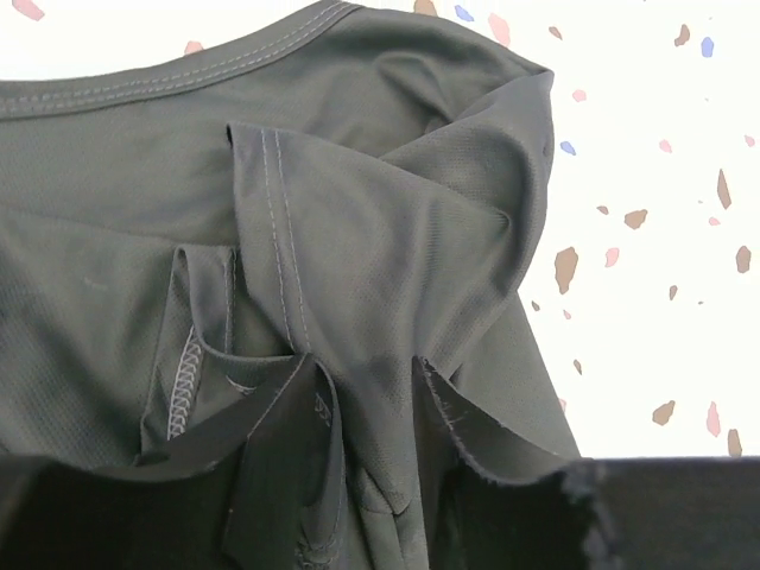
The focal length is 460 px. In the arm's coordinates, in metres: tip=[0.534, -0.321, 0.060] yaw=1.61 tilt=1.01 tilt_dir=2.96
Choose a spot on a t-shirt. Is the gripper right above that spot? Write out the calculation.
T-shirt: at (317, 184)
Where the gripper would land: (350, 364)
Gap right in the picture ≈ -0.015 m
Gap up in the picture ≈ 0.062 m
Picture right, in the arm's axes = (cos(yaw), sin(yaw)) = (cos(1.61), sin(1.61)) = (-0.039, 0.999)
Picture up, in the arm's axes = (-sin(yaw), cos(yaw)) = (-0.999, -0.039)
Move = gap right × picture right + gap up × picture up = -0.015 × (-0.039, 0.999) + 0.062 × (-0.999, -0.039) = (-0.061, -0.017) m
Target = tip + move = (0.534, -0.321) + (-0.061, -0.017) = (0.473, -0.338) m
Length of the move = √((-0.061)² + (-0.017)²) = 0.063 m
Lined up (within 0.02 m)? 0.063 ≥ 0.02, so no
